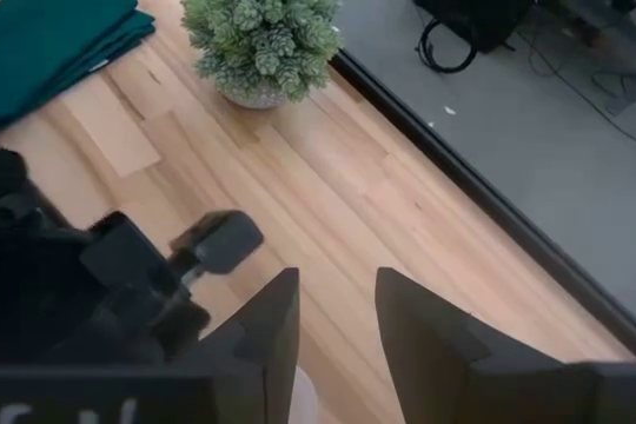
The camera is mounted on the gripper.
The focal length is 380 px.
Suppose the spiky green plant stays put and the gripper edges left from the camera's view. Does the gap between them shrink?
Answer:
yes
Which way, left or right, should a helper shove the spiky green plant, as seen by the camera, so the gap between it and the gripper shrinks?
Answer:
right
